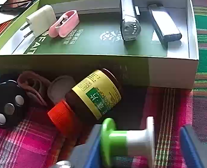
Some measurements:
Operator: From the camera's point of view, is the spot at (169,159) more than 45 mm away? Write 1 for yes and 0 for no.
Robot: 1
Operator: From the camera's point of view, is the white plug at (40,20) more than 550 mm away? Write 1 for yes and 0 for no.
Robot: 0
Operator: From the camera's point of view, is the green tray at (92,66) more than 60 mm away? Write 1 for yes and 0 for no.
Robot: 1
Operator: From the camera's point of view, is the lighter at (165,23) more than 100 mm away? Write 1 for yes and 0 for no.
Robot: 1
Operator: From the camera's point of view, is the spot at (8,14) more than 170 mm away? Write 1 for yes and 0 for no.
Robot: 1
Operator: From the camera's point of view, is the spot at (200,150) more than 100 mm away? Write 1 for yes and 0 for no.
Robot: 0
